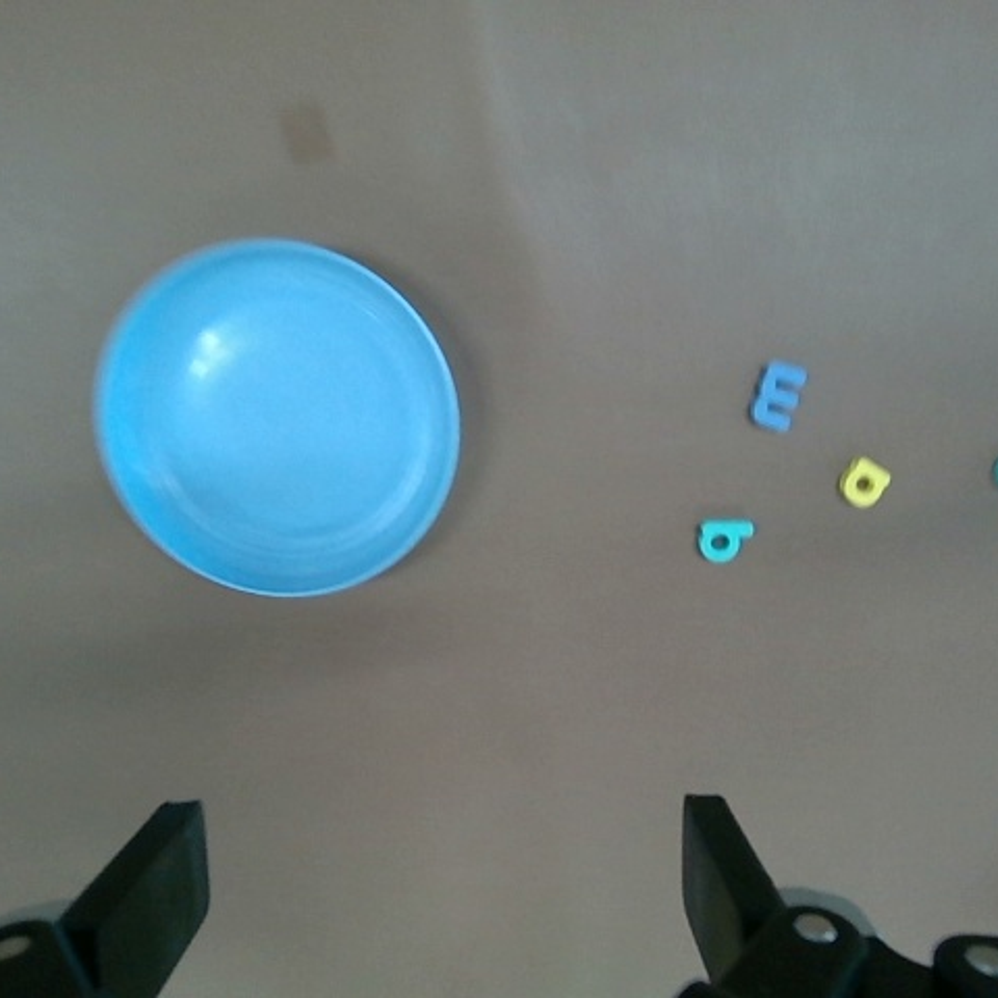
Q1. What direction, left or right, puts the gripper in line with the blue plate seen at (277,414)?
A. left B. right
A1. A

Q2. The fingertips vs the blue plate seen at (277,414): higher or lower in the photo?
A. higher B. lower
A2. B

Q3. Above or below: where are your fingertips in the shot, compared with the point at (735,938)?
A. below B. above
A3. B

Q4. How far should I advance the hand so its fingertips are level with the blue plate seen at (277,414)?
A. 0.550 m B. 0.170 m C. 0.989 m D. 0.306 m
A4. D

